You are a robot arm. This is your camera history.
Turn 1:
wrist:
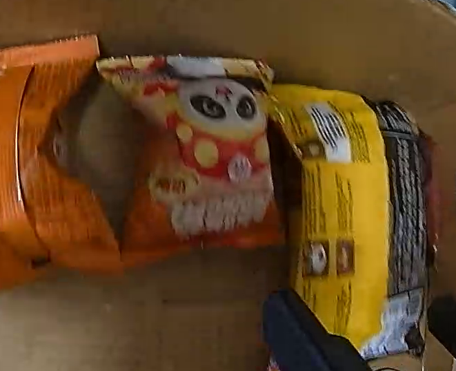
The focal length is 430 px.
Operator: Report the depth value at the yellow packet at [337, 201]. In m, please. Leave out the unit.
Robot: 0.201
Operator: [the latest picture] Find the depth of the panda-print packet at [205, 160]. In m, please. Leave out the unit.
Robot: 0.167
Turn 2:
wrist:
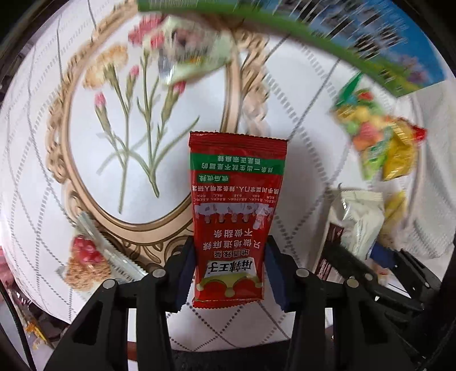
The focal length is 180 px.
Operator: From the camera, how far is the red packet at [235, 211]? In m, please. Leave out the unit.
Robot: 0.101
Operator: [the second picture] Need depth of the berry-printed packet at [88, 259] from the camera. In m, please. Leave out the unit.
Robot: 0.112
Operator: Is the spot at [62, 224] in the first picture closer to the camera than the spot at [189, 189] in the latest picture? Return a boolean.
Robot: false
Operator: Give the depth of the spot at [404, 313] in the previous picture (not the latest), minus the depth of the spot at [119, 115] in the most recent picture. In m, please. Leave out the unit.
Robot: 0.115
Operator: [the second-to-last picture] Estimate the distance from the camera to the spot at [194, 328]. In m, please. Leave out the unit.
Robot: 0.201
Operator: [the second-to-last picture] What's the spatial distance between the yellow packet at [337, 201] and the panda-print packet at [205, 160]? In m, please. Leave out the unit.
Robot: 0.073
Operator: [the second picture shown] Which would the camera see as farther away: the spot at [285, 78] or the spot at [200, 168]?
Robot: spot at [285, 78]
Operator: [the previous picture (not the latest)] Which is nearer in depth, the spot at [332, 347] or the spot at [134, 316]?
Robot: spot at [332, 347]
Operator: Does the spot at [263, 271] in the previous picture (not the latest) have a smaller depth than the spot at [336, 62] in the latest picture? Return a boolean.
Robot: false
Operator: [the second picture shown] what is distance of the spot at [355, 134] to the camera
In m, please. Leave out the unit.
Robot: 0.134
